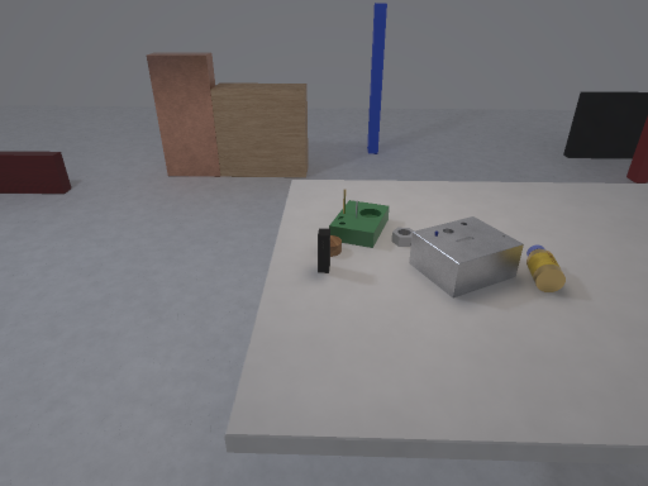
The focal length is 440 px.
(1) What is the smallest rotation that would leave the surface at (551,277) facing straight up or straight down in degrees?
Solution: about 90°
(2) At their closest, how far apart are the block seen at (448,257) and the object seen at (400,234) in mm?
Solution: about 45 mm
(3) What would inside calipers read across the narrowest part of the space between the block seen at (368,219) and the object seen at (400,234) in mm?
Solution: about 26 mm
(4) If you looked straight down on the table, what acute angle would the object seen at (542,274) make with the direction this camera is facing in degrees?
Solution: about 9°
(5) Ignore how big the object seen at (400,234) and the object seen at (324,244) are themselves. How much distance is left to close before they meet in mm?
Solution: about 142 mm
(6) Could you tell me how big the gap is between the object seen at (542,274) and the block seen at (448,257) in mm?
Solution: about 17 mm
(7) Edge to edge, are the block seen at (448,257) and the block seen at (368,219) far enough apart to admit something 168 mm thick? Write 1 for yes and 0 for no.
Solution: 0
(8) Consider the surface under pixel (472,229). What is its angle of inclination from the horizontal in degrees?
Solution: about 1°
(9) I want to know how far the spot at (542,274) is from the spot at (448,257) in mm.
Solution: about 148 mm
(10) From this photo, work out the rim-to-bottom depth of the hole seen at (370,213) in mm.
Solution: about 13 mm
